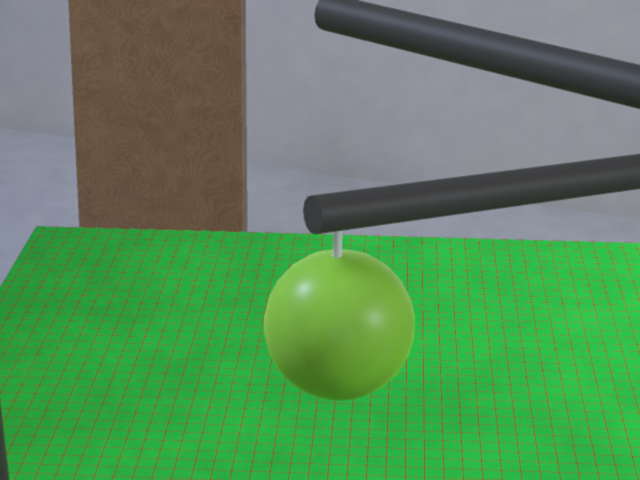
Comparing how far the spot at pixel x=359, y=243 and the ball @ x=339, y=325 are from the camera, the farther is the spot at pixel x=359, y=243.
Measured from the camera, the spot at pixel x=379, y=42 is 0.582 m away.
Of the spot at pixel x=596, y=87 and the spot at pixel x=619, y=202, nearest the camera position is the spot at pixel x=596, y=87.
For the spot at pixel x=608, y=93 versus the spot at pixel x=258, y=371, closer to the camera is the spot at pixel x=608, y=93.
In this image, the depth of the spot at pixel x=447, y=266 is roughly 1.030 m.
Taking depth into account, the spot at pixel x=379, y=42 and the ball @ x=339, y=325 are 0.167 m apart.
